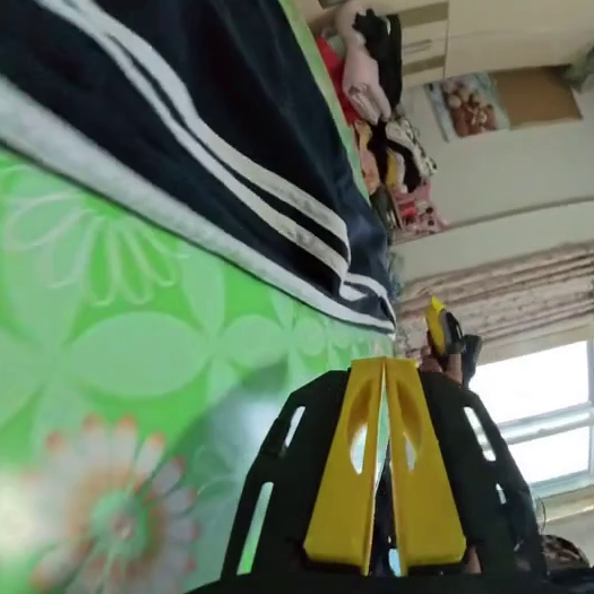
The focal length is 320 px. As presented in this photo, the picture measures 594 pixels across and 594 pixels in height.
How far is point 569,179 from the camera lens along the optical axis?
73.53 inches

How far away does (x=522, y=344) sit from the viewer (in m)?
2.098

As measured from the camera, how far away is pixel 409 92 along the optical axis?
89.25 inches

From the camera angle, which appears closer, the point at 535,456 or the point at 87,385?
the point at 87,385

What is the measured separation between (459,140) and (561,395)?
2604 millimetres

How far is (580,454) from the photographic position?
211.8 cm

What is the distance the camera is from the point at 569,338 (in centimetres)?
190.7

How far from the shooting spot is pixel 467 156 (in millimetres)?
2206

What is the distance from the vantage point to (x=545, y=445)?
232.2 cm

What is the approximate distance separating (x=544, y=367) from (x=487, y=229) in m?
1.502

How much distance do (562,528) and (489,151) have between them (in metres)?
3.656

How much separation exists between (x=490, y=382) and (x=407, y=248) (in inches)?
61.40

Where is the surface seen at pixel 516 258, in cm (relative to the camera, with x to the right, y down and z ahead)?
(159.6, -36.0, 199.4)

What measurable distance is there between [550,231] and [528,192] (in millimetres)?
357

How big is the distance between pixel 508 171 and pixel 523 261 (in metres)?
0.788

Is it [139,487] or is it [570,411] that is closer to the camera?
[139,487]

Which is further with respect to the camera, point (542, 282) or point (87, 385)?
point (542, 282)

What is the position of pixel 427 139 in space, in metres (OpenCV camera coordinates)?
(0.973, -1.329, 2.317)

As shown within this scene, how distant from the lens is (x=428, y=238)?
2.315 metres

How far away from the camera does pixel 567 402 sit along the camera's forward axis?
7.374 ft

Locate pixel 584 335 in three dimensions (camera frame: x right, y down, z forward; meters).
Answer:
(2.266, 0.196, 1.824)
